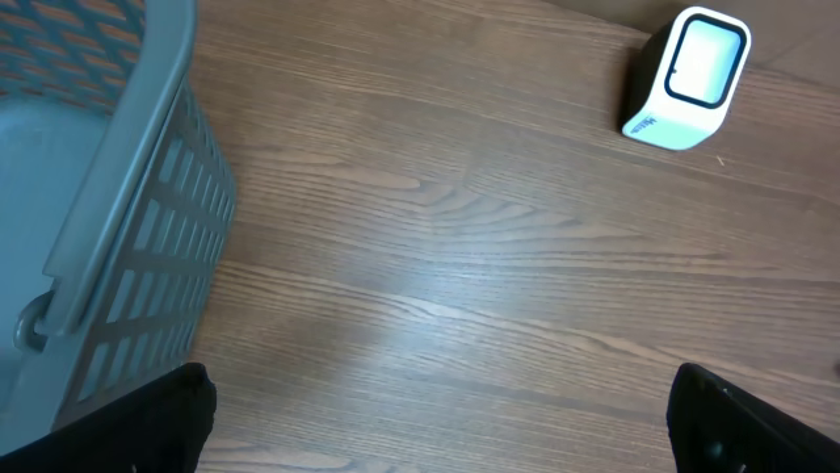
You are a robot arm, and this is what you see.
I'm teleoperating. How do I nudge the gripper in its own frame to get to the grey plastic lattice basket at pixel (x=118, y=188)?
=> left by 0.114 meters, then up by 0.019 meters, then forward by 0.081 meters
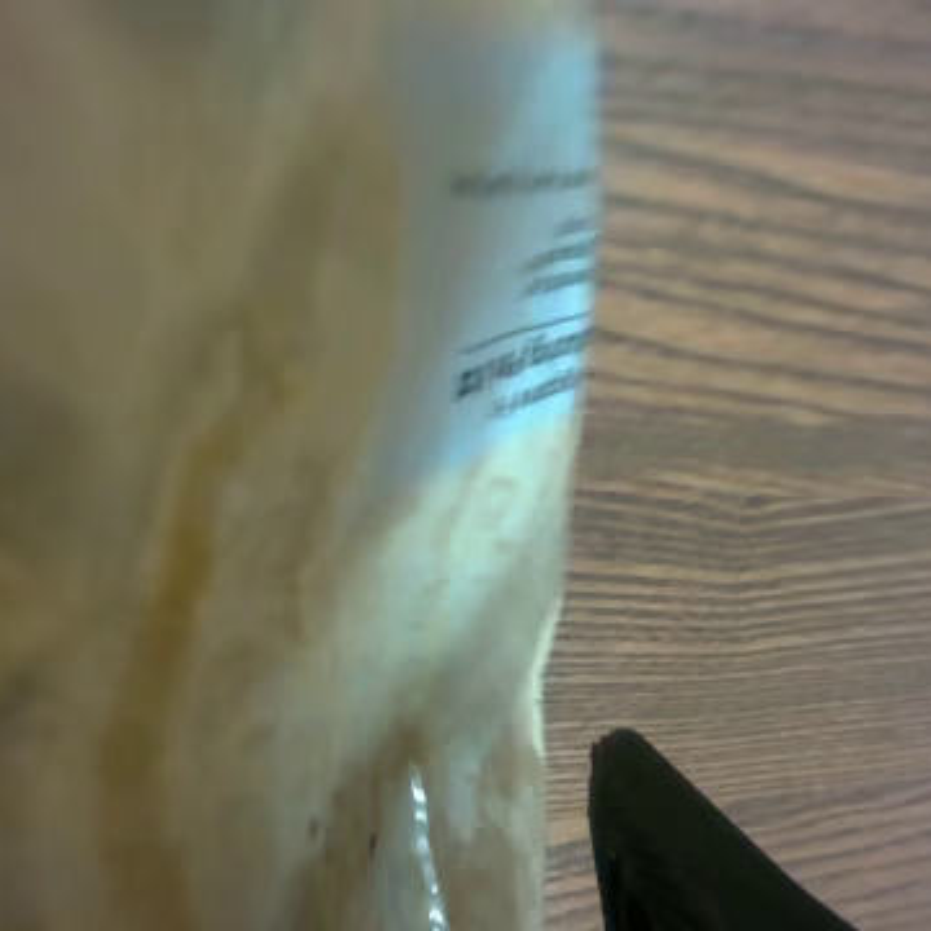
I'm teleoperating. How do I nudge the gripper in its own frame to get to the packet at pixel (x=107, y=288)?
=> left by 0.055 meters, then up by 0.040 meters, then forward by 0.064 meters
